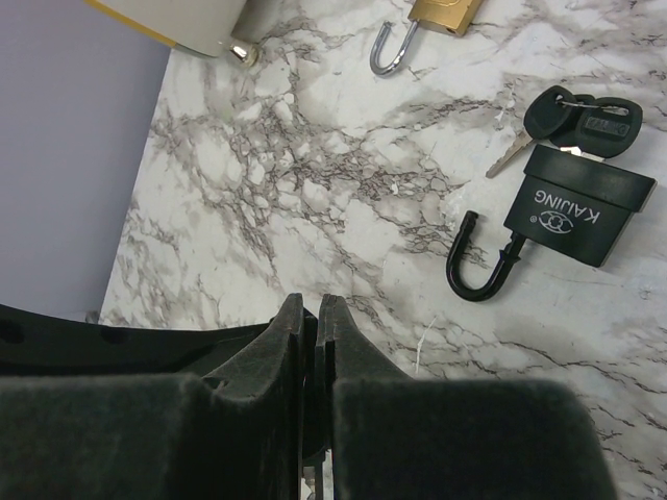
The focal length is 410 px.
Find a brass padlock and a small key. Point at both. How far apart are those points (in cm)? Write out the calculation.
Brass padlock: pixel (445, 16), depth: about 27.5 cm
Small key: pixel (608, 129), depth: about 20.0 cm
Gap in the image plane: about 11.6 cm
Depth gap = 27.5 - 20.0 = 7.5 cm
Distance = sqrt(gap in the image plane^2 + depth gap^2) = sqrt(11.6^2 + 7.5^2) = 13.8 cm
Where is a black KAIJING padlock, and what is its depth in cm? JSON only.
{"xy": [575, 203], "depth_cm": 20.2}
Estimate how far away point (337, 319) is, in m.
0.114
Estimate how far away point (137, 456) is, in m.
0.030
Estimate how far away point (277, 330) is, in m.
0.105
